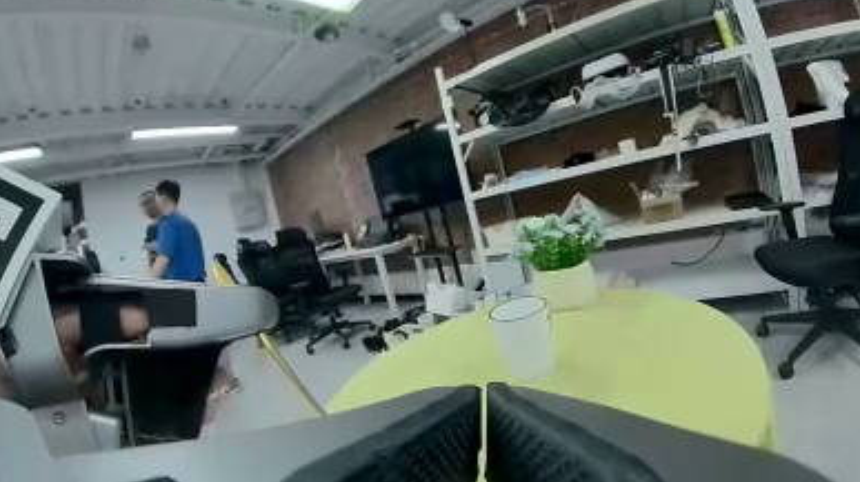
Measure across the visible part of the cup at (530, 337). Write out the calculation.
Physical span ≈ 7.5 cm
Edge pixels: (497, 344), (551, 333)
Span in the image = √((551 - 497)² + (344 - 333)²) = 55 px
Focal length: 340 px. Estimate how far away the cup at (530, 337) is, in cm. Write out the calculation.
Depth = focal length × physical span / span in the image = 340 × 7.5 / 55 = 46.4 cm
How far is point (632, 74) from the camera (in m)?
1.852
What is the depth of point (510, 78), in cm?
270.3
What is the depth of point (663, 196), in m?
1.881
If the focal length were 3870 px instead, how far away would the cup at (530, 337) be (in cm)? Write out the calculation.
Depth = focal length × physical span / span in the image = 3870 × 7.5 / 55 = 527.7 cm
